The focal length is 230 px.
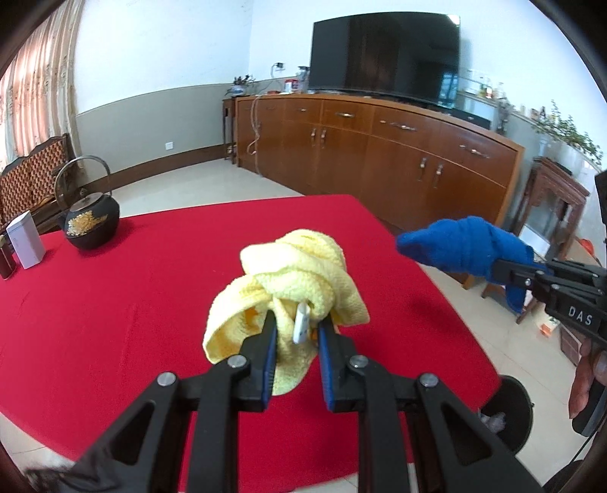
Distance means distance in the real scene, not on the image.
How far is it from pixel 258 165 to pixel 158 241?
1.80 metres

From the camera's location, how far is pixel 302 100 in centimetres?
130.1

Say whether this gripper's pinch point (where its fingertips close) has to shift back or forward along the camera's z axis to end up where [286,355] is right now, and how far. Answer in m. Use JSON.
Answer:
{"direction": "back", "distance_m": 0.028}

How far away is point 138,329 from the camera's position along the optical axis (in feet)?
0.75

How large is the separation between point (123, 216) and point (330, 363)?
1.98 meters

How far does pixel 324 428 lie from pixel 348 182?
1.35 metres

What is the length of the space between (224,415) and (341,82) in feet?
6.03

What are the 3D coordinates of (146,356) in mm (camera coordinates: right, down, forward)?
(-168, 109, 203)

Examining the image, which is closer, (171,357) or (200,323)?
(171,357)

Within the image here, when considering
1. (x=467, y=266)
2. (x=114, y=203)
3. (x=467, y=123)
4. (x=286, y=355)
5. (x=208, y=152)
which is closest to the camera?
(x=286, y=355)

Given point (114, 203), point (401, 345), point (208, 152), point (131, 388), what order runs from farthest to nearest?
point (208, 152) → point (114, 203) → point (401, 345) → point (131, 388)

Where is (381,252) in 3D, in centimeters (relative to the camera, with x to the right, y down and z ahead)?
(14.2, -1.1, 37.4)

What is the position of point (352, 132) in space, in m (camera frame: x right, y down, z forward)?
(0.316, -0.718, 1.150)

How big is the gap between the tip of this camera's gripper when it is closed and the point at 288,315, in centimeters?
3.3

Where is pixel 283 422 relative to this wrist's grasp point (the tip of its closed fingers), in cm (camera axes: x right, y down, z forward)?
(-1.2, 11.0, 3.7)

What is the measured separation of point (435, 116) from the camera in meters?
0.76

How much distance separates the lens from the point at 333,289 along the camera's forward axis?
0.367ft

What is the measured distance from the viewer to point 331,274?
4.40 inches

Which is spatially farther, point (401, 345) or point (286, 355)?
point (401, 345)

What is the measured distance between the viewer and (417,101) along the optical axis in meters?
1.00

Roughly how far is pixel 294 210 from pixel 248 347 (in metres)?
0.42

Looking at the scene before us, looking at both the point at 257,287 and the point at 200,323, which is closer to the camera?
the point at 257,287

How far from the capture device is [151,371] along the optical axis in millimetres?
190

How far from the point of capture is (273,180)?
1.92 metres

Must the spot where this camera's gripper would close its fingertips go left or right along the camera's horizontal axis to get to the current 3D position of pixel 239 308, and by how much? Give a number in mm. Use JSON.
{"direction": "left", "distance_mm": 25}

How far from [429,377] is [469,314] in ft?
3.58

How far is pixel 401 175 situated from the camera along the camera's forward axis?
104.1cm
